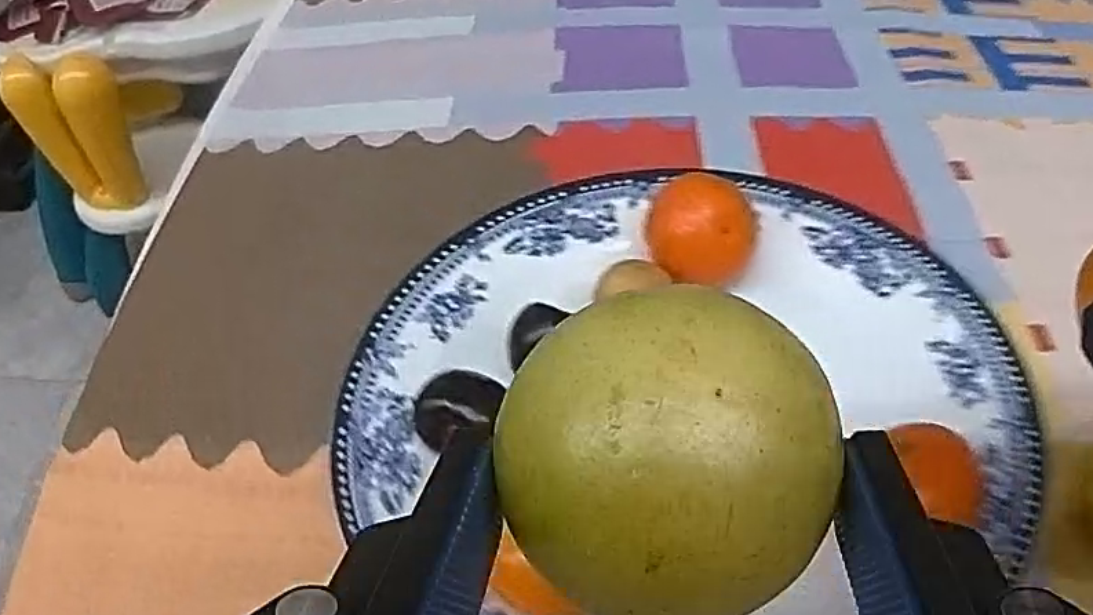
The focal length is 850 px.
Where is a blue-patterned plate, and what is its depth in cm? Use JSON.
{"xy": [902, 339], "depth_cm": 28.0}
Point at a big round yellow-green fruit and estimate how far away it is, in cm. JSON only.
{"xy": [665, 444], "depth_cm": 9.1}
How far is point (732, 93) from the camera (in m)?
0.403
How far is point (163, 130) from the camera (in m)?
1.060
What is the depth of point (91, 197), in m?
1.044
